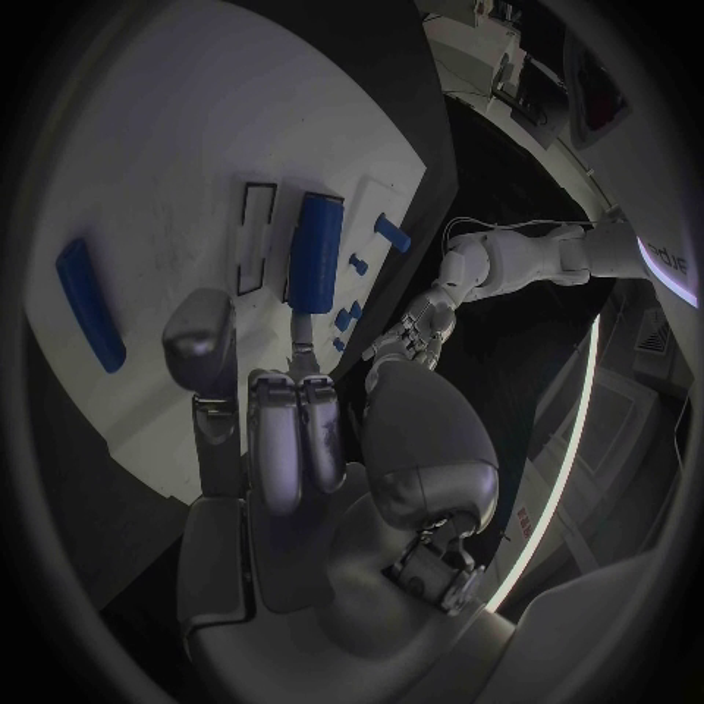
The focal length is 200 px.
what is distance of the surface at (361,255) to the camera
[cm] Maybe 23.0 centimetres.
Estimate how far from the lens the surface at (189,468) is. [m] Approximately 0.163 metres.
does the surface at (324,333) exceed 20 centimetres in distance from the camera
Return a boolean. true
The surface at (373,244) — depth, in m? Estimated at 0.238 metres.
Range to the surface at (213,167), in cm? Approximately 6.4 centimetres.
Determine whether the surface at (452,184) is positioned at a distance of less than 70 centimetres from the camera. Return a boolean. true
